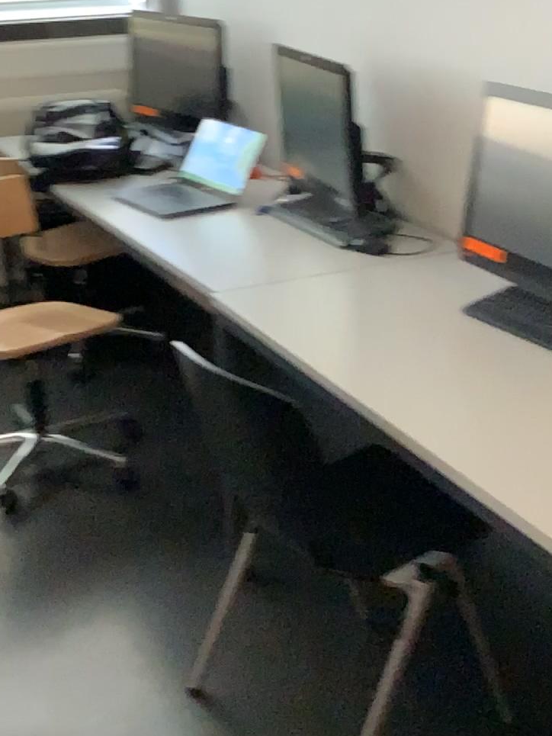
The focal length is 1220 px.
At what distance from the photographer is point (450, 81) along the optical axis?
9.73 ft

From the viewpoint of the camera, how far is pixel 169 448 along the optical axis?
367 centimetres

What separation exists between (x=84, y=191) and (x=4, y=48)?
4.64ft

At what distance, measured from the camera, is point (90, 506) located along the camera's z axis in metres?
3.39

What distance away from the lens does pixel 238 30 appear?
407 cm

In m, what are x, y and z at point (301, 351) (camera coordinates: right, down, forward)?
(0.05, -0.03, 2.40)

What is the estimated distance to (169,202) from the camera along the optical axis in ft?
11.8

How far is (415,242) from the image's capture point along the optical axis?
10.2 feet

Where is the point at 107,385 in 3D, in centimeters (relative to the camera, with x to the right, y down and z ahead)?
(-58, 6, 421)

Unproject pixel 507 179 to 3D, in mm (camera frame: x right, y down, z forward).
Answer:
(471, -384, 2458)

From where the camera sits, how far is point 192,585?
9.81ft

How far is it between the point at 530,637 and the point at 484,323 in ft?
2.41

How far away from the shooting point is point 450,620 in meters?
2.73

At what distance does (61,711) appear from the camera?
2.54 metres
